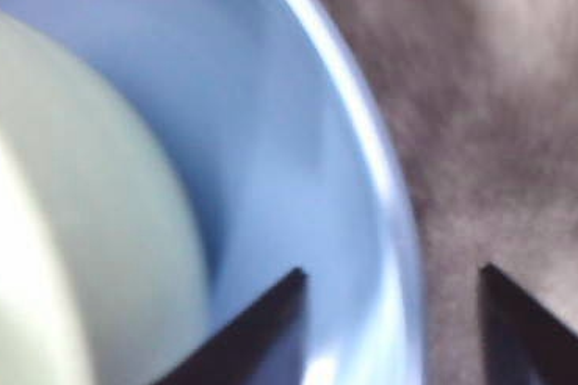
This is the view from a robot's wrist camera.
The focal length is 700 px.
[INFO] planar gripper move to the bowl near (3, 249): Left 6.0 cm and up 1.4 cm.
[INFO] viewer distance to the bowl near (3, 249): 10.9 cm.
